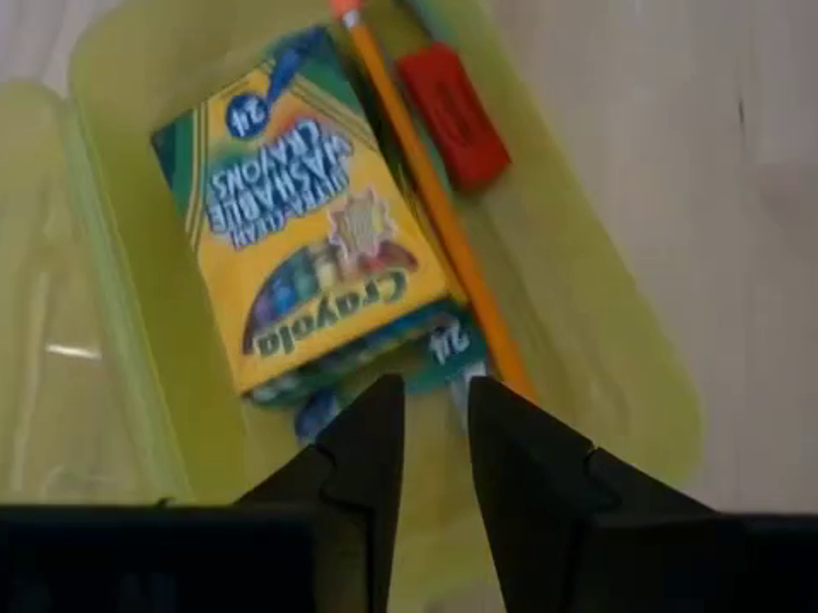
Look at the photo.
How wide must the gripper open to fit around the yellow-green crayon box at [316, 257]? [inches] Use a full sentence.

The breadth of the yellow-green crayon box at [316, 257] is about 2.6 in.

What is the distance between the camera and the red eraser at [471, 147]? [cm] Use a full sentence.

Along the camera's viewing axis, the red eraser at [471, 147] is 17.9 cm out.

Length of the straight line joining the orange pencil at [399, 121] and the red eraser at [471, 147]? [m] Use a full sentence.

The real-world distance between the orange pencil at [399, 121] and the red eraser at [471, 147] is approximately 0.027 m.

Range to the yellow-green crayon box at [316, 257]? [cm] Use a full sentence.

Along the camera's viewing axis, the yellow-green crayon box at [316, 257] is 16.5 cm out.

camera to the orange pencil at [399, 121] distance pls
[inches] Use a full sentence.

The camera is separated from the orange pencil at [399, 121] by 6.6 in.

